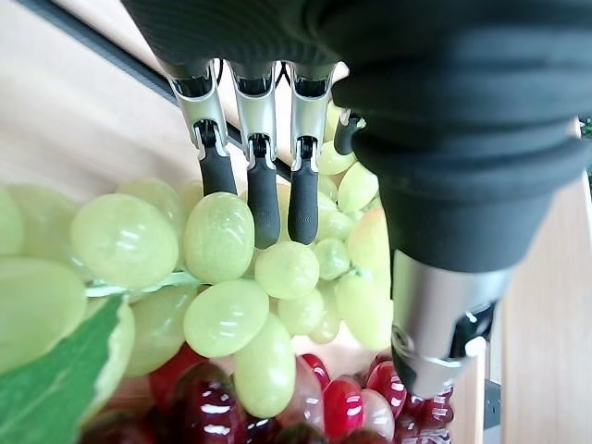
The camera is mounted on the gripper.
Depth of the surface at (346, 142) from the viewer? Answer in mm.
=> Roughly 155 millimetres from the viewpoint.
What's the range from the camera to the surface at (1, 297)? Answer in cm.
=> Its depth is about 8 centimetres.
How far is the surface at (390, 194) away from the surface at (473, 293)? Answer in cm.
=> Just about 3 centimetres.
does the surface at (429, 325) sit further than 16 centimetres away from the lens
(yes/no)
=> no
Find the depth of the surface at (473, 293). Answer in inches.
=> 3 inches.
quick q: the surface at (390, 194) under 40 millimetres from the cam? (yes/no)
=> no
